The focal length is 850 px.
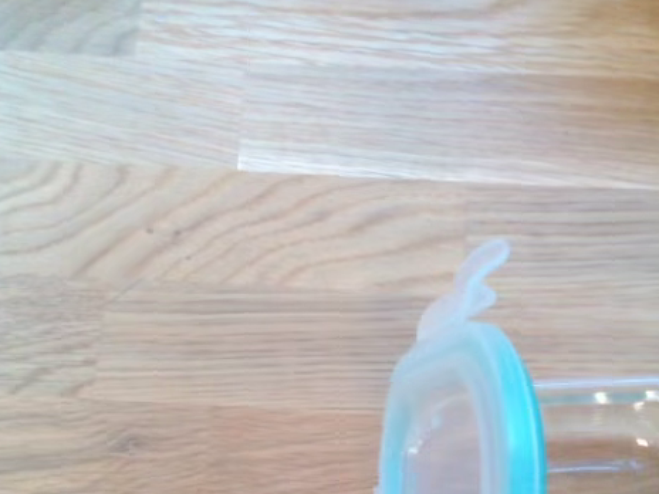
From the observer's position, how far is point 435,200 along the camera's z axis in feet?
1.19

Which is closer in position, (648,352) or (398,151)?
(648,352)

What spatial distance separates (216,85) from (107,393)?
14.1 centimetres

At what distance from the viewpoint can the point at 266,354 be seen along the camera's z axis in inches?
13.76

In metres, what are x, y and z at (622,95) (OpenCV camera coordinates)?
(0.128, -0.066, 0.372)

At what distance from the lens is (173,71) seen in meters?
0.39

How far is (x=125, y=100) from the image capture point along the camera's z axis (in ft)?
1.25

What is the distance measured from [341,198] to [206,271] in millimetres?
65

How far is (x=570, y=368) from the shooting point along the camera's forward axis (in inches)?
13.45

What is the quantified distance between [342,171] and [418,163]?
1.29 inches

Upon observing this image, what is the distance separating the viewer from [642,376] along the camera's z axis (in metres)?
0.34

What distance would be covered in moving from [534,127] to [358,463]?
162 mm

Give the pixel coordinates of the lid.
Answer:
(459,474)

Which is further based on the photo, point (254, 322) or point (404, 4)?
point (404, 4)

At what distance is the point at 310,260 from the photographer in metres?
0.36

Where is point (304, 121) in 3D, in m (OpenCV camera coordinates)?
(-0.011, -0.055, 0.376)

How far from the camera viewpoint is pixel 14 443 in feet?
1.13
